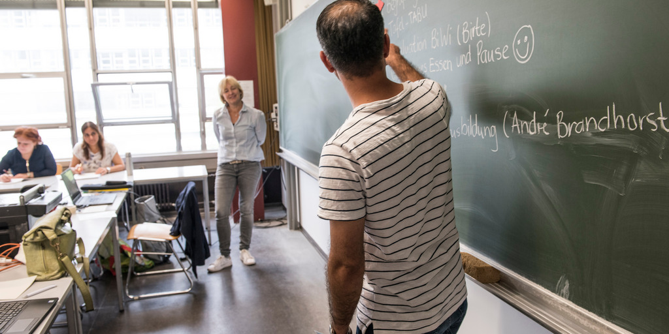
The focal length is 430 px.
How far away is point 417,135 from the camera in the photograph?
102 centimetres

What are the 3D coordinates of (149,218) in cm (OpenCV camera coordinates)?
(-183, 51, 424)

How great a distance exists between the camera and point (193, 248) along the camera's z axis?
3.20 meters

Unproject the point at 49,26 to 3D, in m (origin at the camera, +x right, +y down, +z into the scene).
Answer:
(-3.57, -1.77, 5.39)

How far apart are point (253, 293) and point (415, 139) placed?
2.64 metres

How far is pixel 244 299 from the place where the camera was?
3199mm

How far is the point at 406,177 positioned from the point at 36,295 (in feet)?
5.02

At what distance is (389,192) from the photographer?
0.99 meters

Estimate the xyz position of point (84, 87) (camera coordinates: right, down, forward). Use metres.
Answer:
(-3.26, -1.04, 5.60)

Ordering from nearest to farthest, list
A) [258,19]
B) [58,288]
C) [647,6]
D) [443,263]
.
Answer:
1. [647,6]
2. [443,263]
3. [58,288]
4. [258,19]

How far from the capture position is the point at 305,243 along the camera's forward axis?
14.6 feet

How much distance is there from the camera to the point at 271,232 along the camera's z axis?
15.8 feet

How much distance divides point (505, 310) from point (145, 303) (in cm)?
266

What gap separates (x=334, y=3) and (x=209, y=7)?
5420 mm

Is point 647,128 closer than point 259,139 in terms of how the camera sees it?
Yes

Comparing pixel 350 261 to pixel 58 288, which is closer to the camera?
pixel 350 261

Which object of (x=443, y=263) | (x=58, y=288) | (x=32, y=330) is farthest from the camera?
(x=58, y=288)

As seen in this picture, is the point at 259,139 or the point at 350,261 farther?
the point at 259,139

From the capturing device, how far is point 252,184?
3.80 metres

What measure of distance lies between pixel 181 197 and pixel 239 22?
8.68 feet

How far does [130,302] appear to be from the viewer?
321cm

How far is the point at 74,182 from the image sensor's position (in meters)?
3.38

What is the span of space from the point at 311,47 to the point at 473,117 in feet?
6.89
